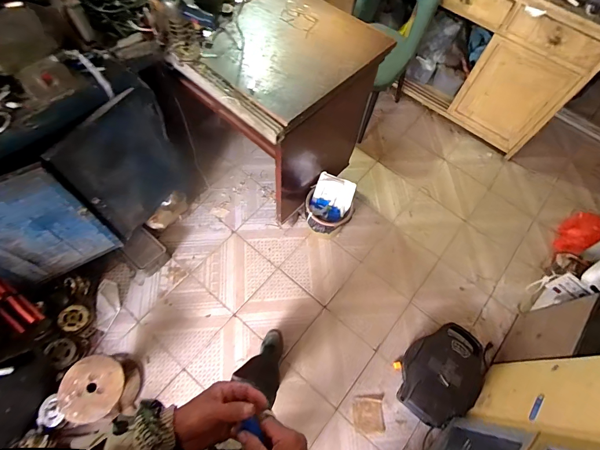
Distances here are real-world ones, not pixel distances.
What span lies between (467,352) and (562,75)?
55.19 inches

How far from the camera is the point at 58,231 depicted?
116.5cm

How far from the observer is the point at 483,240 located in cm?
183.8

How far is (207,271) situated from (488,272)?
4.857 feet

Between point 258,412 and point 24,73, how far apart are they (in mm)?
995

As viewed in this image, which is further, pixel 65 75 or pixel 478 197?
pixel 478 197

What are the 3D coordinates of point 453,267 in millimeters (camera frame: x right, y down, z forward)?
(793, 219, 1681)

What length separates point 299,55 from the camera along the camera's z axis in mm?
1127

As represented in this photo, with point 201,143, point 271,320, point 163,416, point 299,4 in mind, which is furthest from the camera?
point 201,143

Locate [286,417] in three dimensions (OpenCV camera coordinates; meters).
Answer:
(-0.054, 0.805, 1.363)

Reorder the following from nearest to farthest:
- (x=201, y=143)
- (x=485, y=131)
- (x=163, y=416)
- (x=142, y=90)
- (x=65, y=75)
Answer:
(x=163, y=416), (x=65, y=75), (x=142, y=90), (x=201, y=143), (x=485, y=131)

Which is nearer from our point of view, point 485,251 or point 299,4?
point 299,4

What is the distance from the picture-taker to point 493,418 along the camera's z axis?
4.084 feet

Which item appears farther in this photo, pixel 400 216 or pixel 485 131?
pixel 485 131

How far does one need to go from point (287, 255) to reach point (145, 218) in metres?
0.68

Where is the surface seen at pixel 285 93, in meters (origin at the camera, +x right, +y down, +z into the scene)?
(-0.047, -0.421, 1.041)

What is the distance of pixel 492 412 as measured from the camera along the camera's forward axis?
1.26 metres

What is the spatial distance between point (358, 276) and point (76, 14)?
142.3 cm

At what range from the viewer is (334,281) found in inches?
63.11

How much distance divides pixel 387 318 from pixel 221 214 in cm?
98.4

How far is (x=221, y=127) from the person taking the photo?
1802 mm

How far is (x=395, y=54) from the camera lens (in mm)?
1790

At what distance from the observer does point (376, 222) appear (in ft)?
5.75
